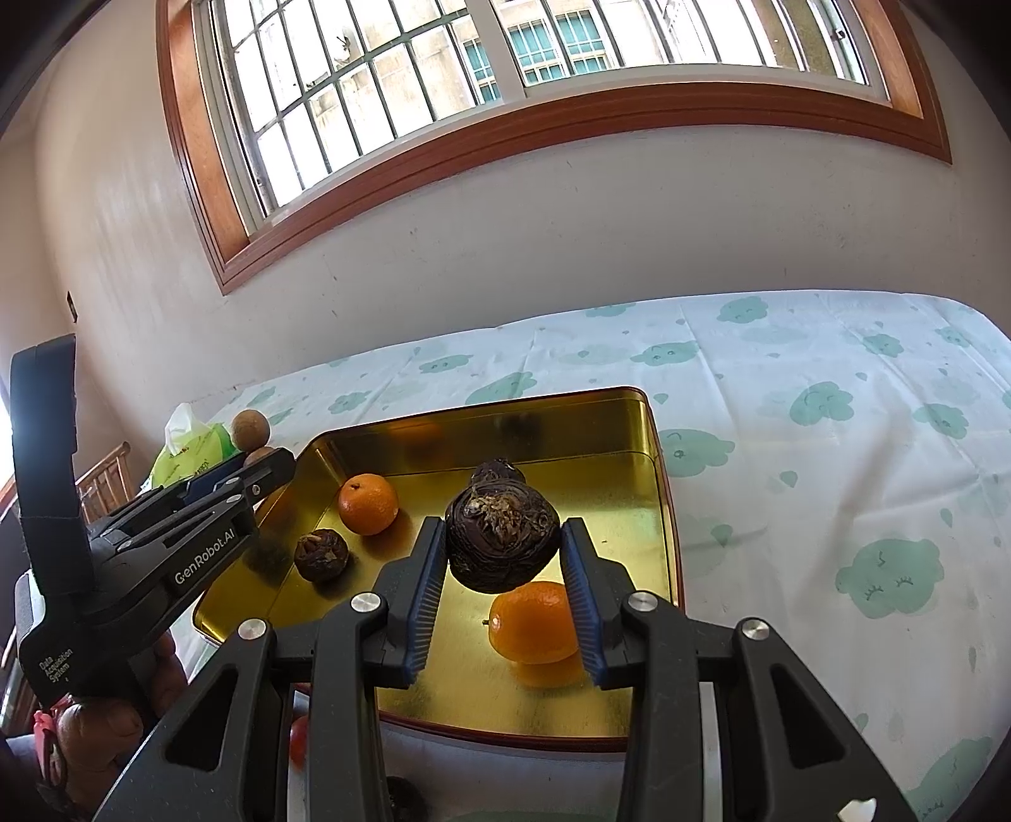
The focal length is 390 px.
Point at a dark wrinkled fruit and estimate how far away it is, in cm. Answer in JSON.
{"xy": [500, 463], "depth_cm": 22.6}
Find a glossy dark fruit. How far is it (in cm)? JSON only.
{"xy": [321, 552], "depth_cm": 21.3}
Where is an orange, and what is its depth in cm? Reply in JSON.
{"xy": [366, 501], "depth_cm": 23.2}
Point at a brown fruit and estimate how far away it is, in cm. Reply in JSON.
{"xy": [251, 429], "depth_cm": 18.6}
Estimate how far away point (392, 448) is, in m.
0.27
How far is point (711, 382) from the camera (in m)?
0.27
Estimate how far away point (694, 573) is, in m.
0.16
